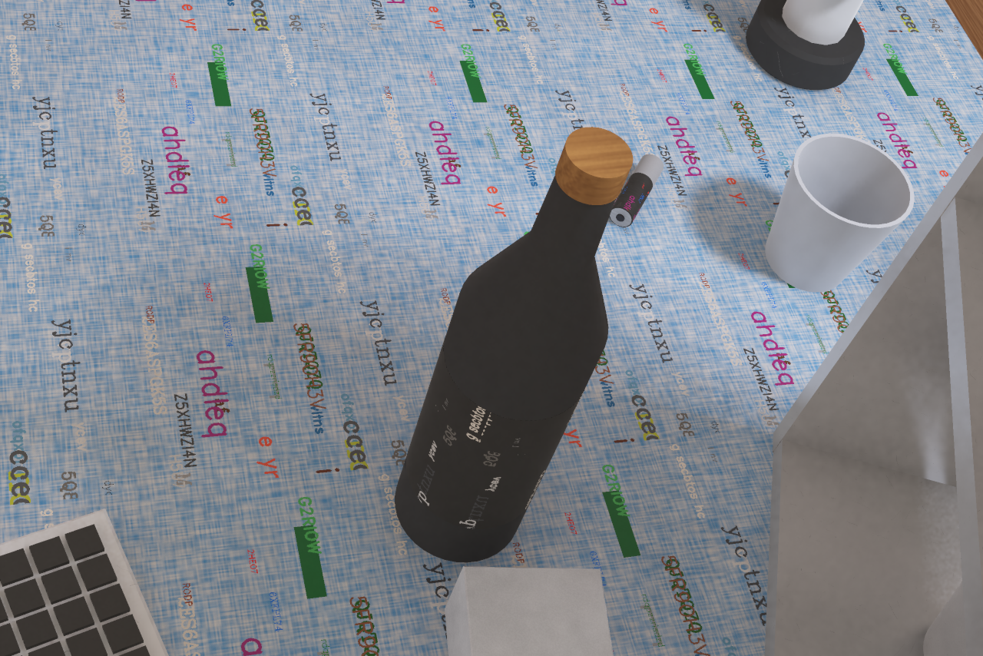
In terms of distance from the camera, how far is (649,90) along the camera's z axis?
1.089 metres

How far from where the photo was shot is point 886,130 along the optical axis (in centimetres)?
112.4

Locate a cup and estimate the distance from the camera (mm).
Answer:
[848,191], 997 mm

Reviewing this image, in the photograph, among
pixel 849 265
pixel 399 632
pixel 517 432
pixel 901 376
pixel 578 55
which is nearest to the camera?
pixel 517 432

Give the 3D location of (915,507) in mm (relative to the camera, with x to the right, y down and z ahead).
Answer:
(268, 114, 877)

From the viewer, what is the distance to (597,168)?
58.3cm

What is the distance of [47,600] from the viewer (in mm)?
717

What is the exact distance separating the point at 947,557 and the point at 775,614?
0.427 ft

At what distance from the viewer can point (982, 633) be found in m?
0.553

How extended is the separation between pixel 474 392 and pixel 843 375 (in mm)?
265

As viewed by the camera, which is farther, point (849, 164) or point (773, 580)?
point (849, 164)

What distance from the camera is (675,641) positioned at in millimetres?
799

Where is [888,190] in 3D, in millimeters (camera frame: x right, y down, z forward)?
(279, -97, 973)

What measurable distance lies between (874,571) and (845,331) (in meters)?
0.149

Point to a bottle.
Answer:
(514, 365)

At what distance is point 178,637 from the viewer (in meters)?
0.735

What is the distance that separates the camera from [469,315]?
2.169 ft

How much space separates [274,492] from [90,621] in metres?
0.132

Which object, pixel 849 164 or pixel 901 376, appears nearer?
pixel 901 376
